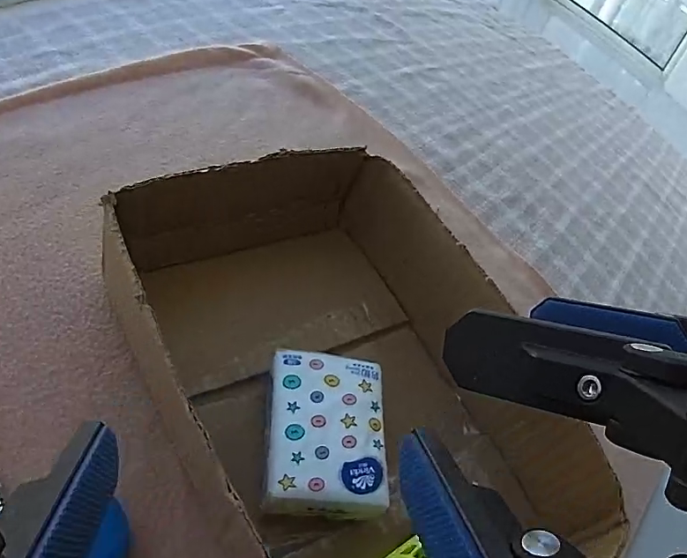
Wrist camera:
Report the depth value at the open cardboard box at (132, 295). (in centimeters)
~20.8 centimeters
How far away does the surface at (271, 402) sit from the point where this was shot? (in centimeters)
~23.8 centimeters
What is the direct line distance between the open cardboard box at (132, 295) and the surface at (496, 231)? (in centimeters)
~31.8 centimeters
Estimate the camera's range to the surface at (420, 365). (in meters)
~0.313 meters
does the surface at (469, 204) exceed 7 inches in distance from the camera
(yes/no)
yes
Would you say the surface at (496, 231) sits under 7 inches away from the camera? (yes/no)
no
